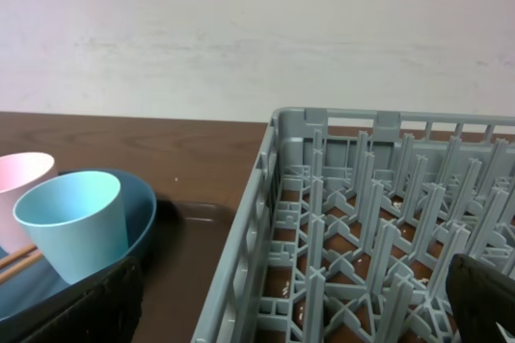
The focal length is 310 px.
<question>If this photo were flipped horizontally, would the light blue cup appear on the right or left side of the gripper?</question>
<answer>Right</answer>
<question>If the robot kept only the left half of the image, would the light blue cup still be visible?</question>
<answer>Yes</answer>
